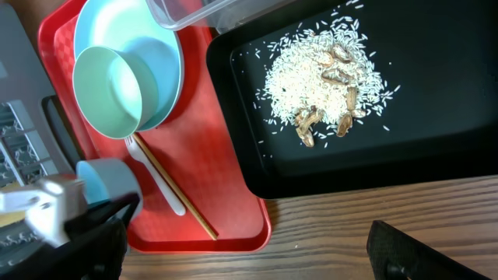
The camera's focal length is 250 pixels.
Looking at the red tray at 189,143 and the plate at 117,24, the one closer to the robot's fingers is the red tray.
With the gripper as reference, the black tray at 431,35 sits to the right.
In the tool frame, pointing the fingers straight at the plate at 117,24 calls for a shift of 6.9 inches left and 2.8 inches up.
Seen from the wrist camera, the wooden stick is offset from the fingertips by 6.3 inches left.
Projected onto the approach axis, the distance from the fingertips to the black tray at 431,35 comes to 6.7 inches.
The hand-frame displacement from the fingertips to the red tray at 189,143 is 3.2 inches left, 3.2 inches down and 9.8 inches forward.
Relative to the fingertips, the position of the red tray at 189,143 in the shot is higher.
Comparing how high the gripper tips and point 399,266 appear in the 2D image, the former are higher.
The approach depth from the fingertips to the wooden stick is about 10.7 inches.
